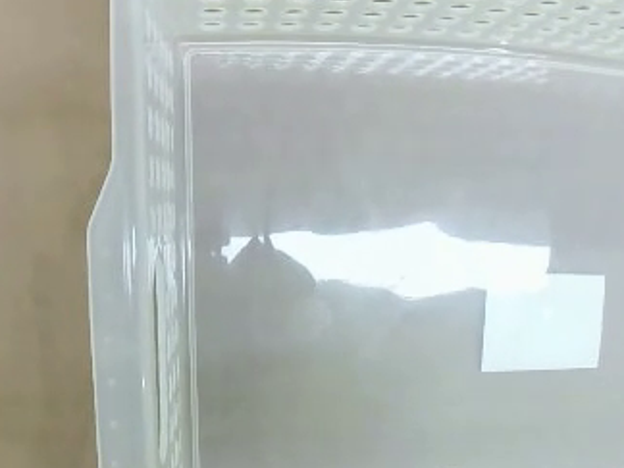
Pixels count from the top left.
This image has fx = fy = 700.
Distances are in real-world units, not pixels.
Euclidean the spot at column 484, row 193–the spot at column 22, row 245 ... 16 cm
lens-to-spot at column 484, row 193 distance ... 24 cm
the spot at column 93, row 230 / the spot at column 4, row 401 distance ... 10 cm
the spot at column 45, row 465 z distance from camera ... 22 cm
nearer to lens (the spot at column 93, row 230 / the spot at column 4, row 401) ... the spot at column 93, row 230
sensor-to-spot at column 22, row 376 distance ... 22 cm
